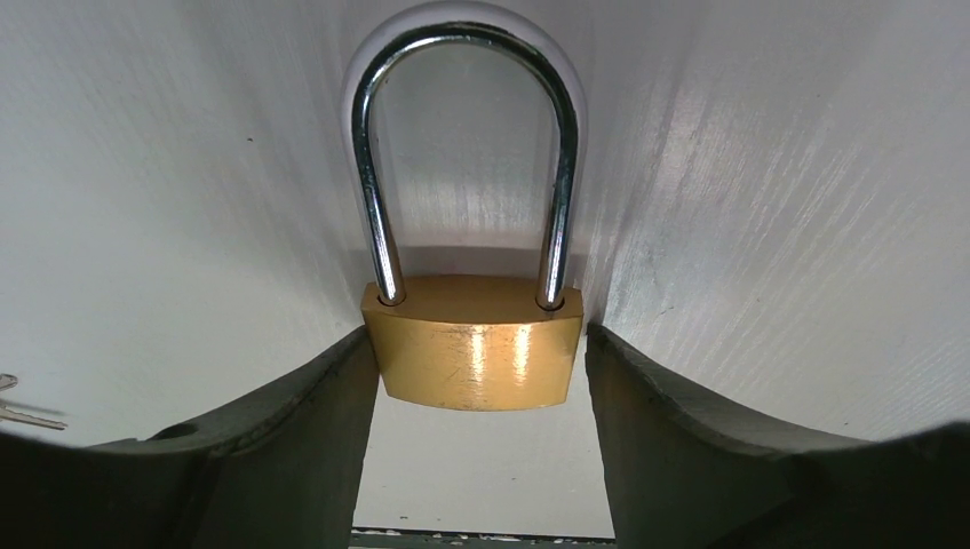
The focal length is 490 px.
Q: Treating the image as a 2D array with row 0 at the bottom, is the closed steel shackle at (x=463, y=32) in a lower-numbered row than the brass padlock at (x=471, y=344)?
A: no
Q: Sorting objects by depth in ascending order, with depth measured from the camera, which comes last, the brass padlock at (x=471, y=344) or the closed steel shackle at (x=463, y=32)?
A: the brass padlock
